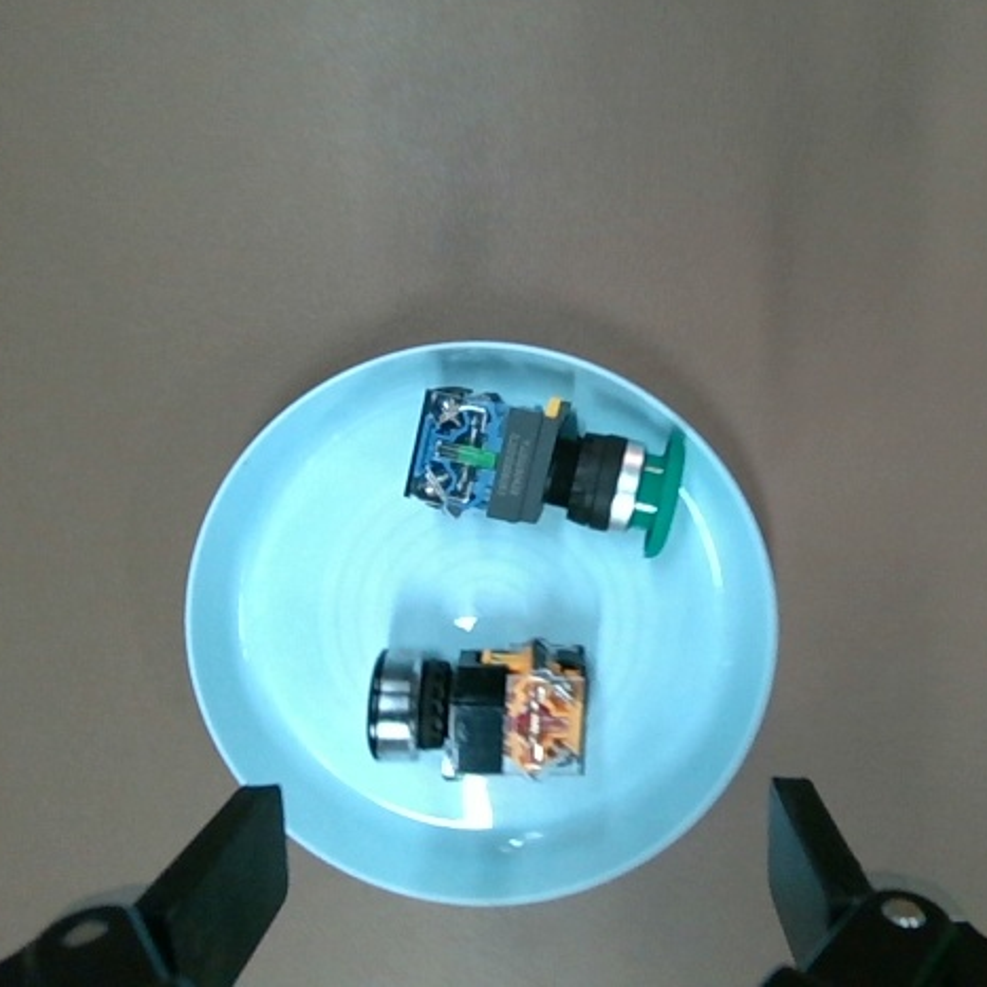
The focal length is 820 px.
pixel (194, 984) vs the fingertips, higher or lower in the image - lower
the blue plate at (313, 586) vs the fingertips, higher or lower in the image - higher
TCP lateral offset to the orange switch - 16 mm to the left
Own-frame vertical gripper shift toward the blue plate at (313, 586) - up
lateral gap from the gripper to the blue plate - 79 mm to the left
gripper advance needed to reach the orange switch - 84 mm
